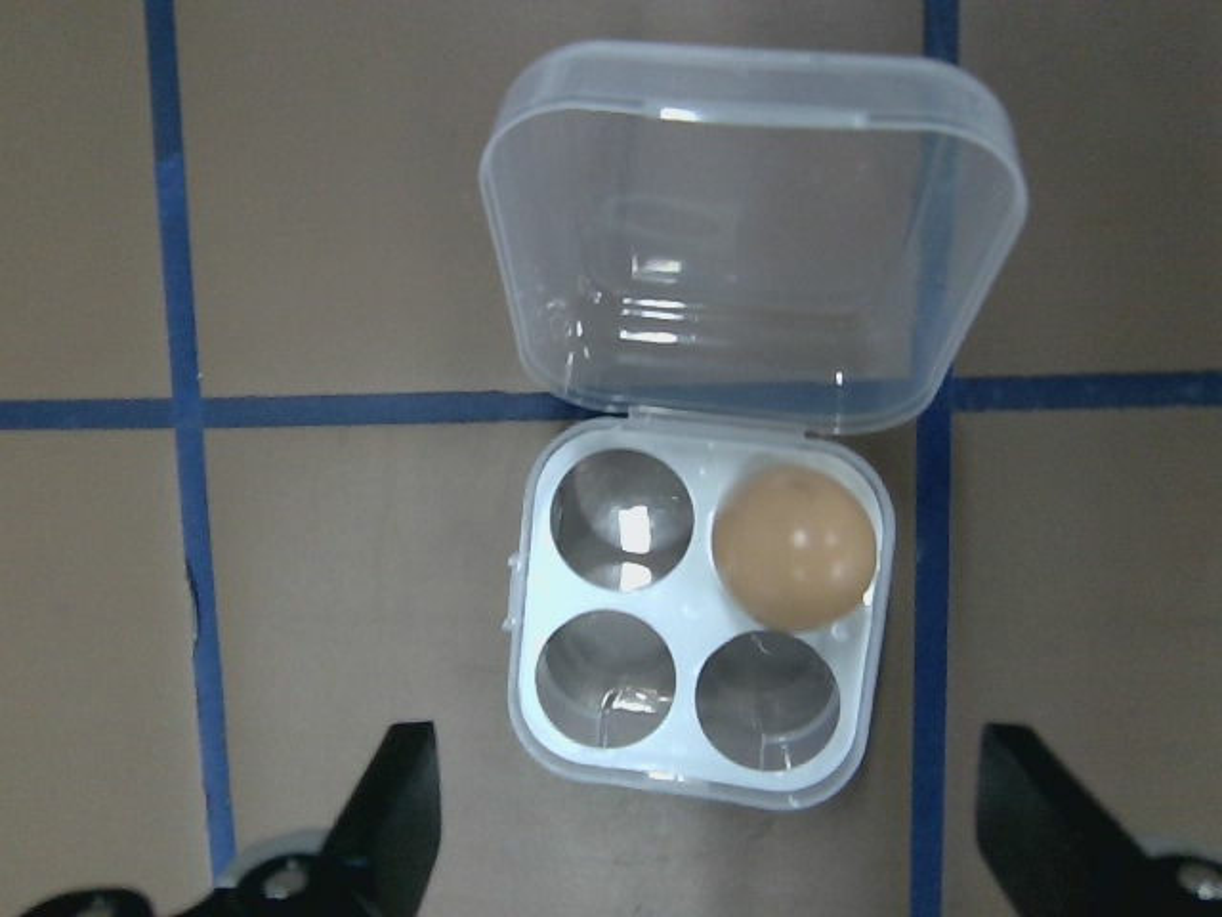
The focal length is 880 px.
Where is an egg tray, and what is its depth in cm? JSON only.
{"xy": [646, 686], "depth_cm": 26.4}
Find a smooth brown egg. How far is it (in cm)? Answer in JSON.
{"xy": [795, 549], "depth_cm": 21.3}
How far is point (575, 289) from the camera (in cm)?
26.9
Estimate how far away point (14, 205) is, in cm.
28.8
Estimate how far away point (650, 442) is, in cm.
23.9
